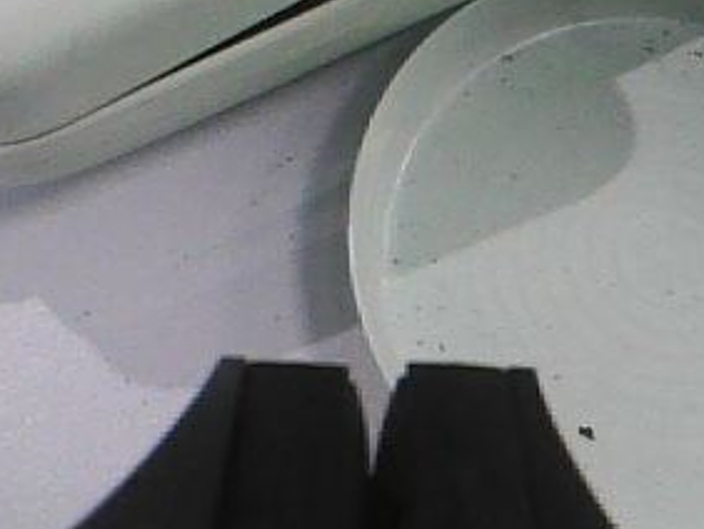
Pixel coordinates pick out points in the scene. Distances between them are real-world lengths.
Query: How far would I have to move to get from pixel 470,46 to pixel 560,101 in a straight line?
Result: 1.3 inches
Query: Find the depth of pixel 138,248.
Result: 13.9 inches
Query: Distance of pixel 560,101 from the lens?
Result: 14.4 inches
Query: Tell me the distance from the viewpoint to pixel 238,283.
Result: 13.7 inches
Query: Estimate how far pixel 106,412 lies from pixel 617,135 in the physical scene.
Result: 6.6 inches
